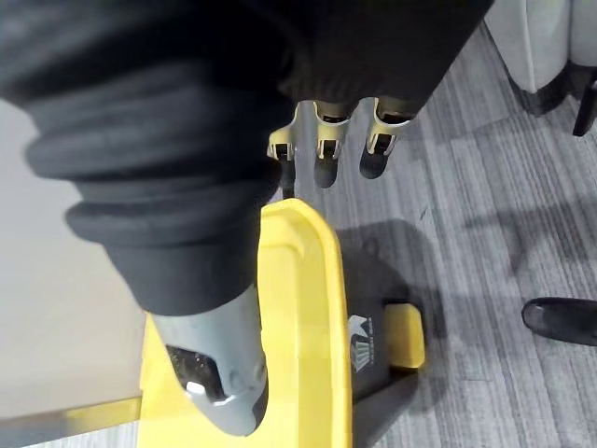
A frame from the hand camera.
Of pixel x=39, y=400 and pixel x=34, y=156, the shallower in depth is pixel x=34, y=156.
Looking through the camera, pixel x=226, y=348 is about 63 millimetres away.
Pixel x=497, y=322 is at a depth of 500 millimetres.
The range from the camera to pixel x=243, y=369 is 67 millimetres.
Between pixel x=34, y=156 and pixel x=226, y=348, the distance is 51 millimetres.
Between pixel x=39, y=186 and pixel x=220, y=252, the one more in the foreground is pixel x=220, y=252.
